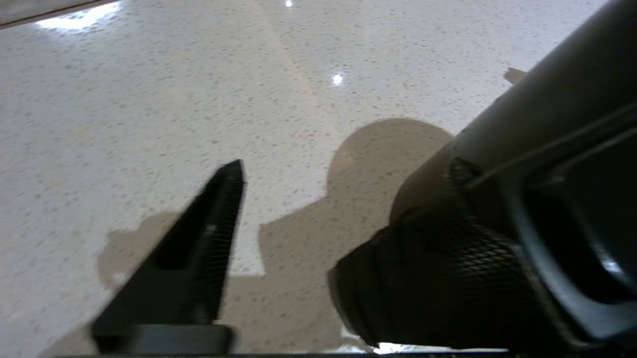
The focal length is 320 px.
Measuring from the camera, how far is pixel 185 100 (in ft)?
0.828

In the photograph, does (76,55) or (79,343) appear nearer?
(79,343)

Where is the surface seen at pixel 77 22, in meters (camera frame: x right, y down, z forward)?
(-0.204, -0.134, 0.268)

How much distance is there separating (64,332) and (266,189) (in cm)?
15.3

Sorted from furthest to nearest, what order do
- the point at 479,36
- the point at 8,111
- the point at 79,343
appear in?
the point at 479,36 → the point at 8,111 → the point at 79,343

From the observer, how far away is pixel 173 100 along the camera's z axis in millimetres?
251

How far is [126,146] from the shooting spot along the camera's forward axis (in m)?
0.237

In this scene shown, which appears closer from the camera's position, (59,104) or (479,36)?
(59,104)

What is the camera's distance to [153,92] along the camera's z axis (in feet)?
0.824

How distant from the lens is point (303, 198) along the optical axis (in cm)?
23.8

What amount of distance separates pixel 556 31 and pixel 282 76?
27.3 centimetres

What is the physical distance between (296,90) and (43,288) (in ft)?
0.728

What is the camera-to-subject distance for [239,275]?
216 millimetres

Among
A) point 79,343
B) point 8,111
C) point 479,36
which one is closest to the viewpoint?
point 79,343

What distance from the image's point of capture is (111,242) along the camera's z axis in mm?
217

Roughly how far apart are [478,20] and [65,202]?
0.383 meters

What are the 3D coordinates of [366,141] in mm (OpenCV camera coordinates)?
(37, -32, 255)

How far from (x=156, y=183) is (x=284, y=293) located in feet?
0.397

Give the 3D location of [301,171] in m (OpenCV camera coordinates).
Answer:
(-0.014, -0.008, 0.243)

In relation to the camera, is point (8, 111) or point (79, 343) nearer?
point (79, 343)

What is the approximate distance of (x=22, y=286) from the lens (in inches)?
8.00

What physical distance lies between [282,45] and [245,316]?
0.217 metres

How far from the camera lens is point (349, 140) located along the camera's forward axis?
0.833 ft
